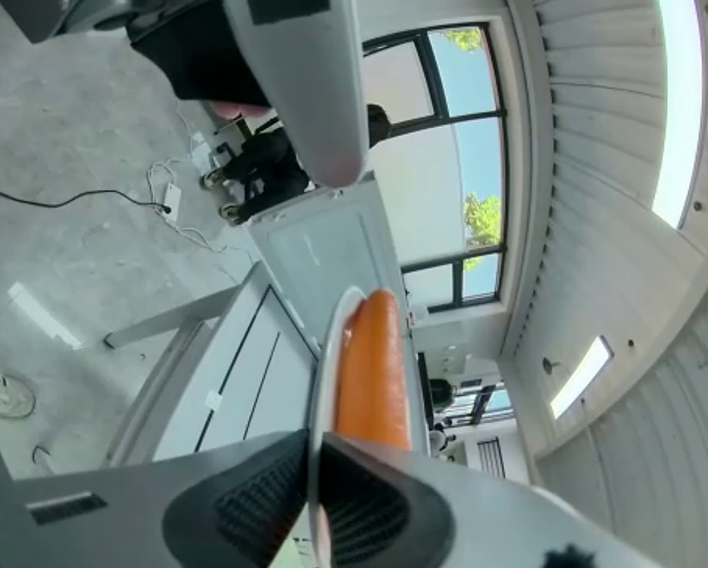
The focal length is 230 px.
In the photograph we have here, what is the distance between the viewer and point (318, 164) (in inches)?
3.68

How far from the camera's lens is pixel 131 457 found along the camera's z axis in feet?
0.714

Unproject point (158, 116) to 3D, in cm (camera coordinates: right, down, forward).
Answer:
(-112.4, -106.6, 98.9)

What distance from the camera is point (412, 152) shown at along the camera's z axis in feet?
7.858

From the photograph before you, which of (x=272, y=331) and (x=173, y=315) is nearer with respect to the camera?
(x=272, y=331)

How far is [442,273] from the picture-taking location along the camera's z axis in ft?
10.991

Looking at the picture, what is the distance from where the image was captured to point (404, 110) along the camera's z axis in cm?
217.2

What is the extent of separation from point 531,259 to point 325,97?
3487 millimetres

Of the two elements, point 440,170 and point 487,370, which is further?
point 487,370

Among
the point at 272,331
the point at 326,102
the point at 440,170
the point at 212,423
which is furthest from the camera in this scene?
the point at 440,170

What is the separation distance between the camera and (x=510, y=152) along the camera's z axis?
7.599 feet

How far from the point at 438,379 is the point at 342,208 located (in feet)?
14.333

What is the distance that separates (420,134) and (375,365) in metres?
2.778

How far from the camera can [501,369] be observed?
3745 mm

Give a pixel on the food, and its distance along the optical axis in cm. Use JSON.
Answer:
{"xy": [371, 369], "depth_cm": 12.8}

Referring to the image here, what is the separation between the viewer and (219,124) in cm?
160.9

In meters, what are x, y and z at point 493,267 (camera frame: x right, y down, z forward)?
(2.074, -0.273, 3.332)

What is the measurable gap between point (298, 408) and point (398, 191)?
2645 mm
